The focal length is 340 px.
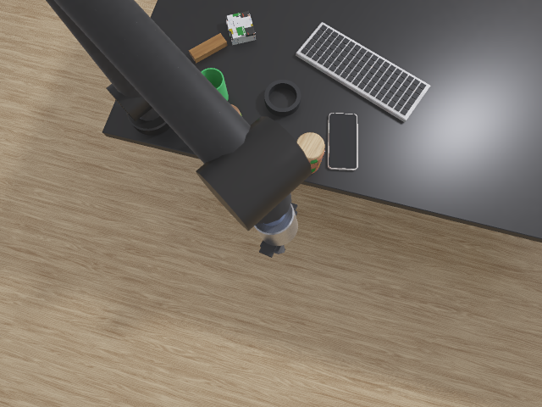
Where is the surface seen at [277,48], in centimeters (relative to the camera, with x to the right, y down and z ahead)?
(1.8, -44.5, 96.6)

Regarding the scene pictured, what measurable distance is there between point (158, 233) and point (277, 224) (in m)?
1.078

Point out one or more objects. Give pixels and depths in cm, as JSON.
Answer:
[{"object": "box", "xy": [240, 28], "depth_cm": 95.3}, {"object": "block", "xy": [207, 47], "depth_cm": 94.8}, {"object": "keyboard", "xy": [363, 71], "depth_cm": 92.3}, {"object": "phone", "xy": [342, 142], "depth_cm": 88.1}]

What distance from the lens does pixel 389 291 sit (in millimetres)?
1379

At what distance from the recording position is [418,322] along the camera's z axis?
1.347m

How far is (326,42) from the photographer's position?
948 millimetres

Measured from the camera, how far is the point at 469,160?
0.871m

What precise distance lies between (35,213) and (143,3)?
3.892 ft

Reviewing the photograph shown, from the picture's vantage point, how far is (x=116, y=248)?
4.731ft

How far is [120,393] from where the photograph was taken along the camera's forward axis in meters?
1.301

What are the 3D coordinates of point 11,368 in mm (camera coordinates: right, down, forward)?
(-1030, 654, 1330)

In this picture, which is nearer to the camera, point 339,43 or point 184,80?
point 184,80

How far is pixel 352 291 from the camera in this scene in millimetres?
1381

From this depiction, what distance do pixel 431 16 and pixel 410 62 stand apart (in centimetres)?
17.3

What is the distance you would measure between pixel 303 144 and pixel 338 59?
32.9 cm

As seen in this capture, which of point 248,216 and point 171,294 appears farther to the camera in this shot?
point 171,294

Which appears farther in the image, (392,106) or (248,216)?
(392,106)

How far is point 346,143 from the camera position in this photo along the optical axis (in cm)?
88.0
